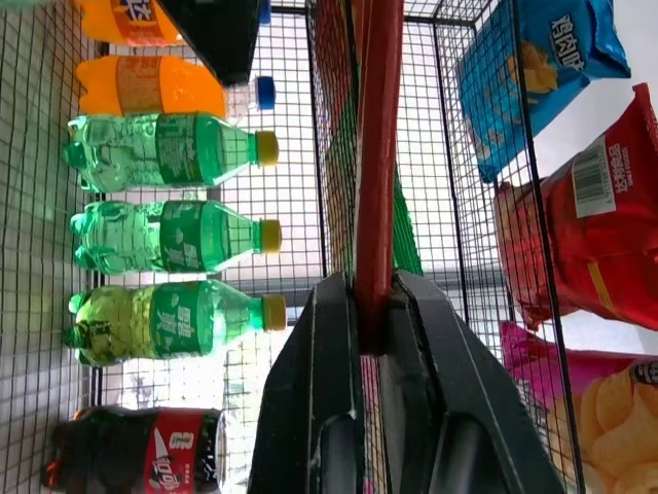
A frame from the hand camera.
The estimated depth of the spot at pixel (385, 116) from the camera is 8.2 cm.
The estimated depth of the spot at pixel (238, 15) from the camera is 9.9 cm.
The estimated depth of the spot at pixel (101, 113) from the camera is 32.6 cm.
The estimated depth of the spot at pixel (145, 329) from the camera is 29.5 cm.
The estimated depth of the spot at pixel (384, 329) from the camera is 8.2 cm.
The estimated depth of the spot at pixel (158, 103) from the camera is 33.3 cm.
